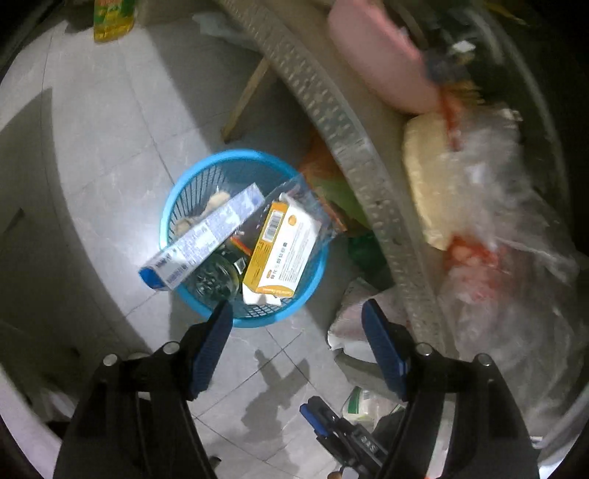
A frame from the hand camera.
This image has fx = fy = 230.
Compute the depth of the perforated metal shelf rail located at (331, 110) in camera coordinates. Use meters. 0.224 meters.
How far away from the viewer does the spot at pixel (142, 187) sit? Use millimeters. 403 millimeters.
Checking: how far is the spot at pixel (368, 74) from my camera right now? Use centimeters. 20.9 centimeters.
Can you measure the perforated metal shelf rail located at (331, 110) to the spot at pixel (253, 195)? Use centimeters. 16.0 centimeters.
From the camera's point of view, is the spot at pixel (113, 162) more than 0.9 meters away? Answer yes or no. No.
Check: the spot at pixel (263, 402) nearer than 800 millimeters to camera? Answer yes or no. Yes.
